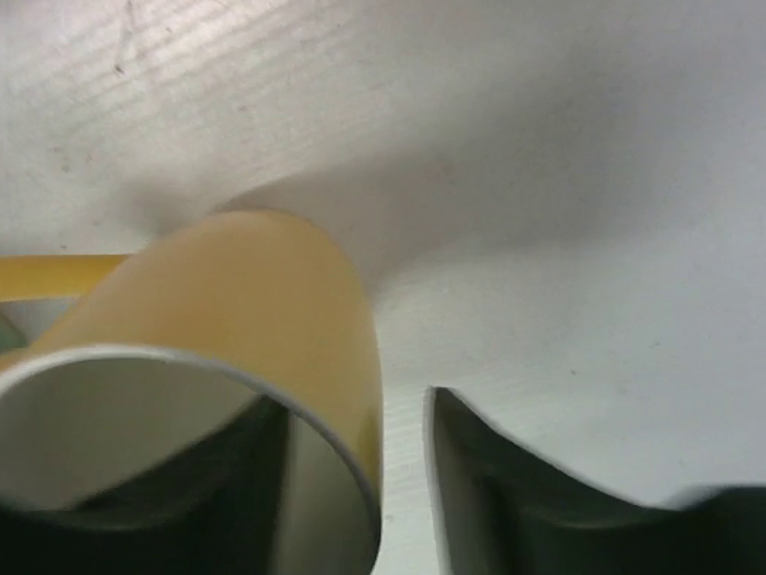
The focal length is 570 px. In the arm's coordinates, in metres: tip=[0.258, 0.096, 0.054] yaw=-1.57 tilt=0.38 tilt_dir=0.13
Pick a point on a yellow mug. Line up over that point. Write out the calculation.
Yellow mug: at (244, 310)
Spot straight below the gripper: (371, 305)
Error right in the image ~ -0.019 m
Error up in the image ~ 0.040 m
Image right, in the arm's axes = (cos(yaw), sin(yaw)) = (cos(-1.57), sin(-1.57)) = (0.001, -1.000)
Image up, in the arm's axes = (-sin(yaw), cos(yaw)) = (1.000, 0.001)
Move = error right * image right + error up * image up = -0.019 * (0.001, -1.000) + 0.040 * (1.000, 0.001) = (0.040, 0.019) m
New position = tip + move = (0.258, 0.096) + (0.040, 0.019) = (0.298, 0.115) m
Length of the move = sqrt(0.040**2 + 0.019**2) = 0.044 m
Lined up before the move (within 0.02 m)? 0.044 >= 0.02, so no
